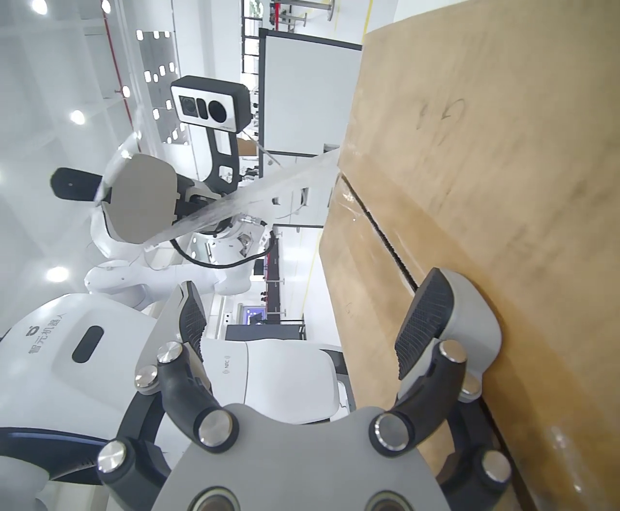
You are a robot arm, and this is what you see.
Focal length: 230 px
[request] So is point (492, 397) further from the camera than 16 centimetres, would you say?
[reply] no
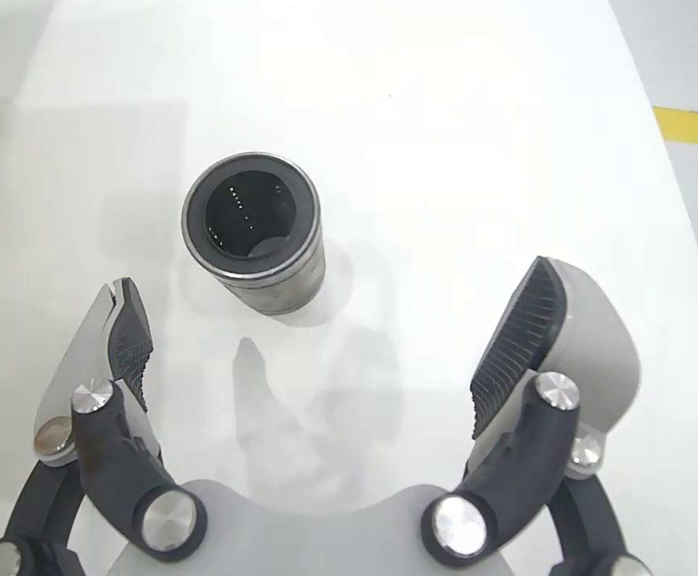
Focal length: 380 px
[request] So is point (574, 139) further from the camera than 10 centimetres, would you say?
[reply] yes
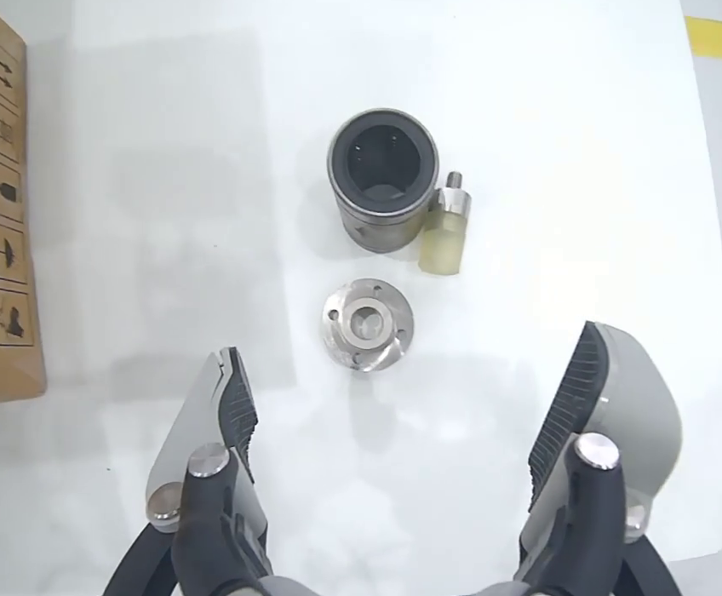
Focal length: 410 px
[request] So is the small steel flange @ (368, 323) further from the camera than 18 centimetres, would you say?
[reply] yes
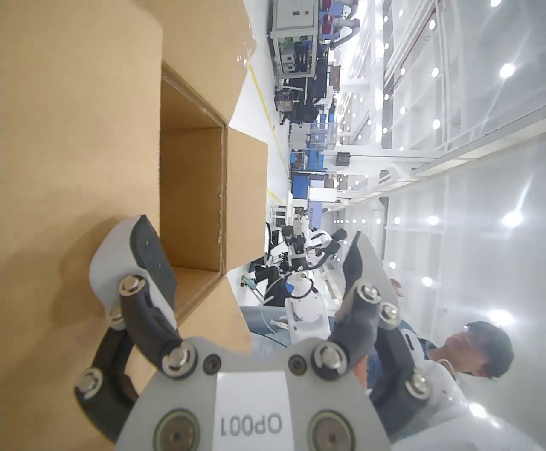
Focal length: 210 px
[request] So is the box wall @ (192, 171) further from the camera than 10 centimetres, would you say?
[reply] yes
